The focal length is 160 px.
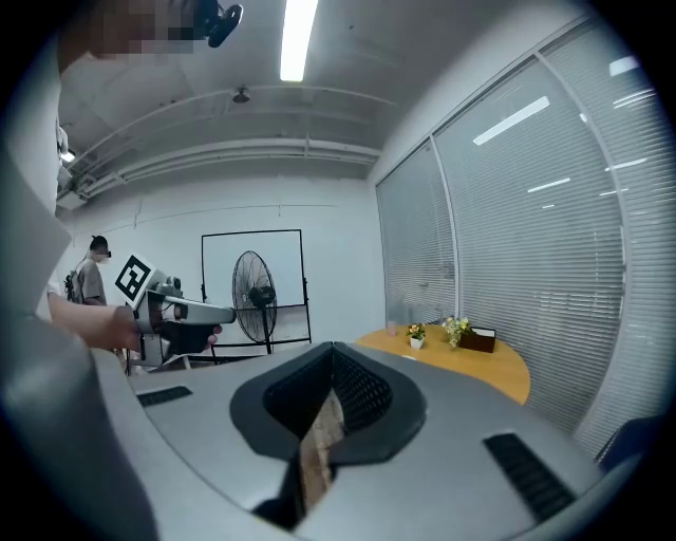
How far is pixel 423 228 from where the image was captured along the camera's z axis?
1483 mm

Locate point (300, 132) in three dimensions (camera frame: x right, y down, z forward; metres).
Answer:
(-0.557, -2.105, 2.034)

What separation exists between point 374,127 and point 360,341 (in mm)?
2921

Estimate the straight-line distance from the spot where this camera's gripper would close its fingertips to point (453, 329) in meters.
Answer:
1.029

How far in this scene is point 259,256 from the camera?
6.098 feet

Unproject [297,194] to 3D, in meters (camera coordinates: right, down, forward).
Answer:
(-0.597, -1.110, 2.300)

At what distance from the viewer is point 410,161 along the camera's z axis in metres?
1.492

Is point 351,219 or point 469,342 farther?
point 351,219

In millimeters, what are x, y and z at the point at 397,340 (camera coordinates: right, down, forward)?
(432, 518, 1024)

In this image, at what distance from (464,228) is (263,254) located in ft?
6.823

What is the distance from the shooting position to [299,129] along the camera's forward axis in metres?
2.030

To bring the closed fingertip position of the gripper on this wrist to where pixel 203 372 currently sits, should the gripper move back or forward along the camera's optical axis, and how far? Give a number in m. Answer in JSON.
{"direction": "back", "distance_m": 0.054}

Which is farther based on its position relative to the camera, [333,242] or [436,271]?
[333,242]

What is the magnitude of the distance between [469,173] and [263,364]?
5.022 ft

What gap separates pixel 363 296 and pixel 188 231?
9.487ft

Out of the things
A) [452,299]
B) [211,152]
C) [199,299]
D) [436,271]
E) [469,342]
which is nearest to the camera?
[469,342]

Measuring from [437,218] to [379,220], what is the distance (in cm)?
108.3

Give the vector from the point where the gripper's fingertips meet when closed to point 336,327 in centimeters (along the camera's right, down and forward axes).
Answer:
(1.1, 85.6, 222.5)

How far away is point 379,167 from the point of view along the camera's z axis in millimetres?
2084

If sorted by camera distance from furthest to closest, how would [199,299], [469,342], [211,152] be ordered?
[199,299]
[211,152]
[469,342]

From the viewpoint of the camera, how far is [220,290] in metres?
1.730

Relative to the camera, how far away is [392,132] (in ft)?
5.422

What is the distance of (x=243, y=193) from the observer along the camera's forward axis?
6.891 ft

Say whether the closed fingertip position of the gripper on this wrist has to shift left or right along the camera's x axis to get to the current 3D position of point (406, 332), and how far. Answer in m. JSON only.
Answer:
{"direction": "right", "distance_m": 0.550}

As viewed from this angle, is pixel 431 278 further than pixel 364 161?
No

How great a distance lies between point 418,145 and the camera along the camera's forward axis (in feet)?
4.247

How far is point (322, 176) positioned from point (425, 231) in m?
1.842
